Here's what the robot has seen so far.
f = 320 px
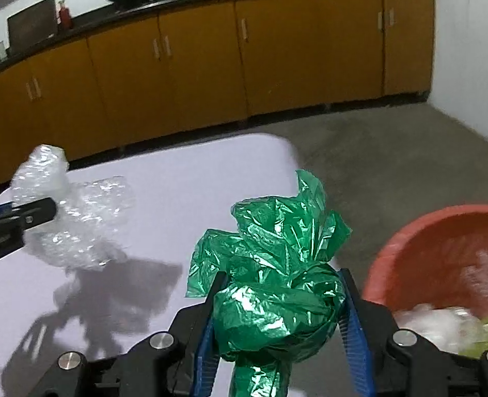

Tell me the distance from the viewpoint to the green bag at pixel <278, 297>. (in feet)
About 0.3 feet
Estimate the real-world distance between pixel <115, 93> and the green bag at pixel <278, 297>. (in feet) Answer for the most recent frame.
About 5.4 feet
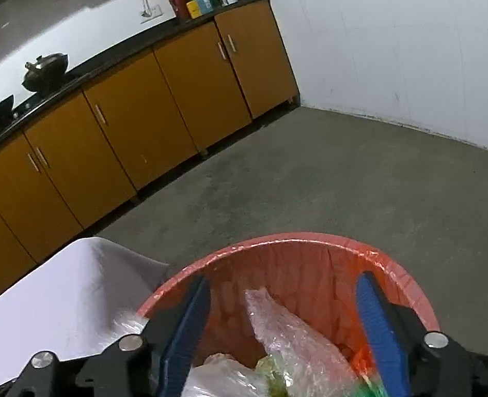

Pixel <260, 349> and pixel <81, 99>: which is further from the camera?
Pixel <81, 99>
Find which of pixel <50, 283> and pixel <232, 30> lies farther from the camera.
Pixel <232, 30>
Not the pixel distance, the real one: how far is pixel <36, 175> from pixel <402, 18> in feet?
About 6.0 feet
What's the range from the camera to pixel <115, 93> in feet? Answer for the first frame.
About 4.9 feet
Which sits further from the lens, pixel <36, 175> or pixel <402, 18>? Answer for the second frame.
Pixel <36, 175>
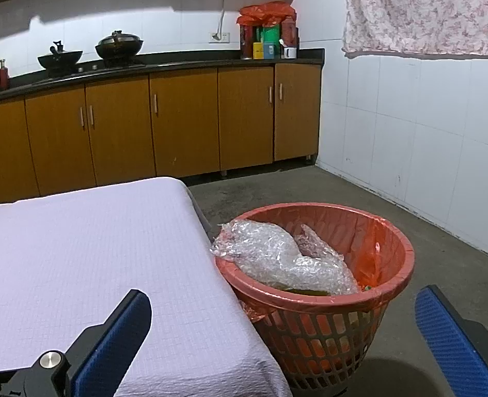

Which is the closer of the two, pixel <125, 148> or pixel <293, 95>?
Pixel <125, 148>
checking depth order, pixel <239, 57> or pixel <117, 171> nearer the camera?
Pixel <117, 171>
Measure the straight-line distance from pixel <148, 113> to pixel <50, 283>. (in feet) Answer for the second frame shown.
About 4.3 feet
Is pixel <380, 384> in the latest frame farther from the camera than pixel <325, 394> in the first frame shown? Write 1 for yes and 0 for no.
1
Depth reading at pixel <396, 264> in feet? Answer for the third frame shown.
About 1.4 feet
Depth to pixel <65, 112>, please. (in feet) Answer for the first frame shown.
About 4.9 feet
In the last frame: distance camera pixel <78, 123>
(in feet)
About 5.2 feet
